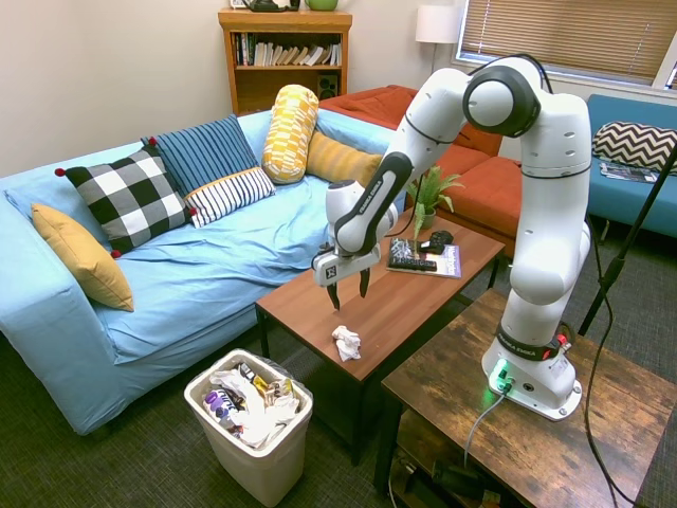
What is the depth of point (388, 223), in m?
0.958
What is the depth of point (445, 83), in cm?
73.3
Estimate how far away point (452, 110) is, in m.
0.747
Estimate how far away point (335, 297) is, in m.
1.120
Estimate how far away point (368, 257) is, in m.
1.125
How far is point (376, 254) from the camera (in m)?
1.136
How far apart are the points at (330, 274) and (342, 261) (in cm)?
4.5
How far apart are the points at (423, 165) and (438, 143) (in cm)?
5.0
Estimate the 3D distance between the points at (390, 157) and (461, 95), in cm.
16.4
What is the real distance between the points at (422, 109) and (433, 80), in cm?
5.1
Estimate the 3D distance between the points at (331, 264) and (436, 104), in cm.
46.6
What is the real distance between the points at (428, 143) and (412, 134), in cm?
3.6
